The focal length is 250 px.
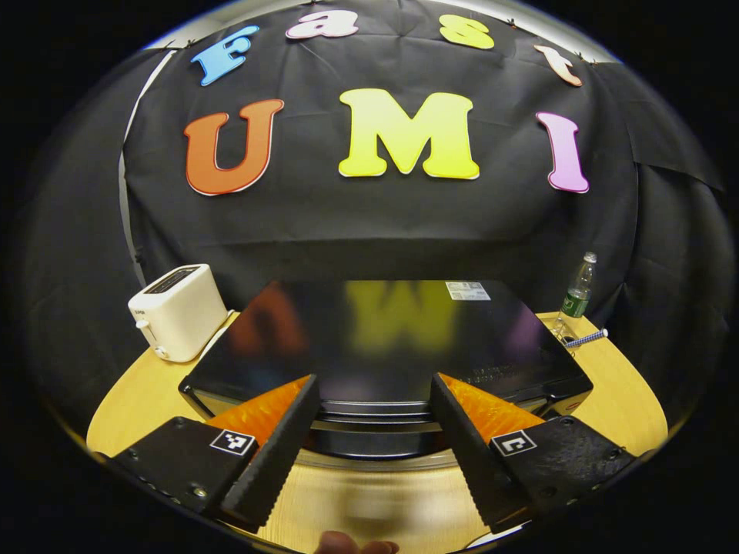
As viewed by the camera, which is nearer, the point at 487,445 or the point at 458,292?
the point at 487,445

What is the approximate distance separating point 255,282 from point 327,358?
488mm

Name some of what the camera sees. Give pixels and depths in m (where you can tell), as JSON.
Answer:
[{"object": "wooden counter", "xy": [623, 392]}, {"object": "glossy black electric oven", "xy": [383, 346], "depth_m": 0.183}]

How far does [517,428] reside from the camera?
69 mm

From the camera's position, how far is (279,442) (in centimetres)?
7.3

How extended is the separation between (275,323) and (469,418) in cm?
18.9

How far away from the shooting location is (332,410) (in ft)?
0.42

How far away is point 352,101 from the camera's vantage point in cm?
43.5

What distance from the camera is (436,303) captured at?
0.24 meters

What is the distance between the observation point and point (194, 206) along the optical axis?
0.51m

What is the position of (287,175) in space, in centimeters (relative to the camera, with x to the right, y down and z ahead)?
(-19.1, -26.5, 50.1)

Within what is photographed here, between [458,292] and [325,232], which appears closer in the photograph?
[458,292]

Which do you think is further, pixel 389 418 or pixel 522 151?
pixel 522 151

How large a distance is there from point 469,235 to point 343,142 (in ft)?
1.24

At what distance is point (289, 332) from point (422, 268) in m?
0.41

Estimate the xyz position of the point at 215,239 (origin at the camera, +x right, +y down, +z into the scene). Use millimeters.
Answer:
(-400, -112, 545)

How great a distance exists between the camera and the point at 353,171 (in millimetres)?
498

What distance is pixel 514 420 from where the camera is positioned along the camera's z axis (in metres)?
0.08
